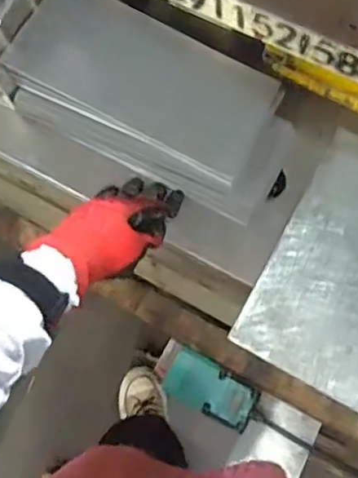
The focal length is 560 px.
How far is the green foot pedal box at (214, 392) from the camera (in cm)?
120.7
